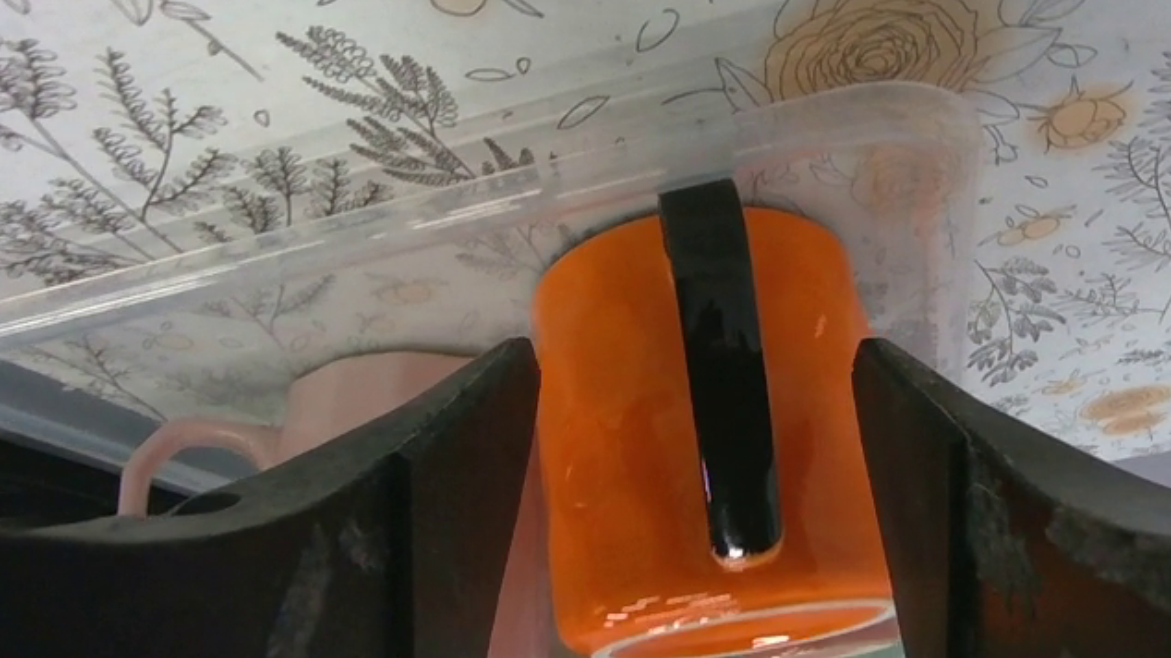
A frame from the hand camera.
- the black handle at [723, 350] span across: 0.013 m
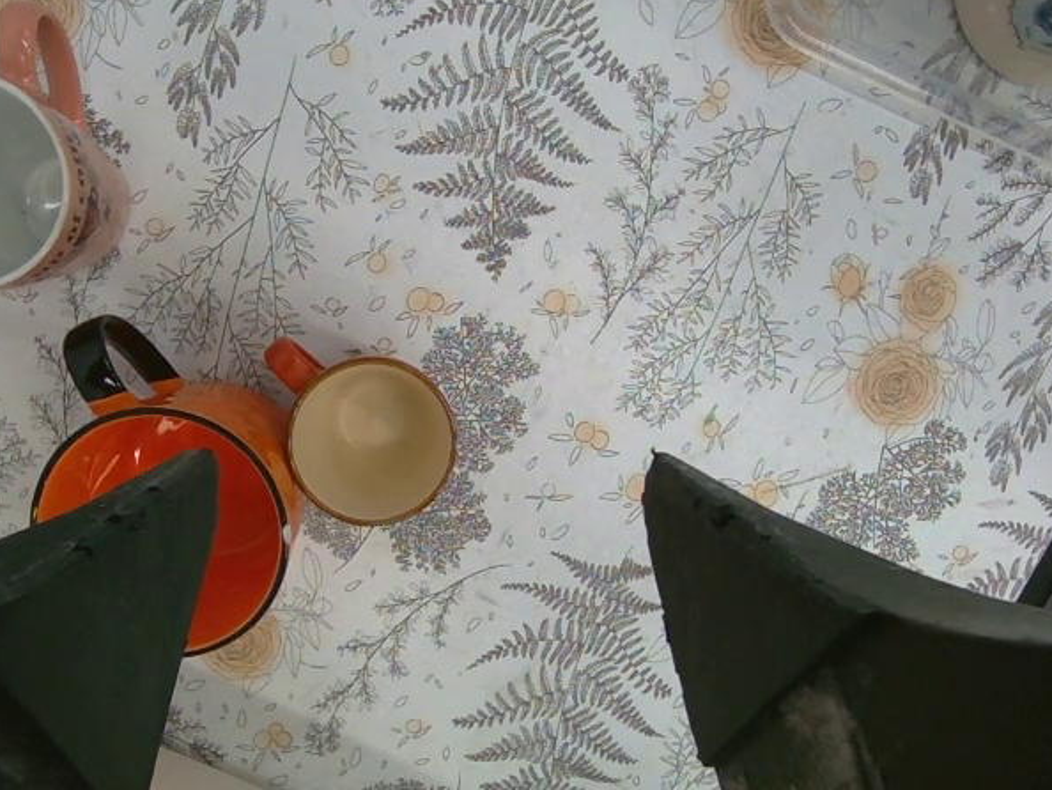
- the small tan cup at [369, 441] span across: 0.061 m
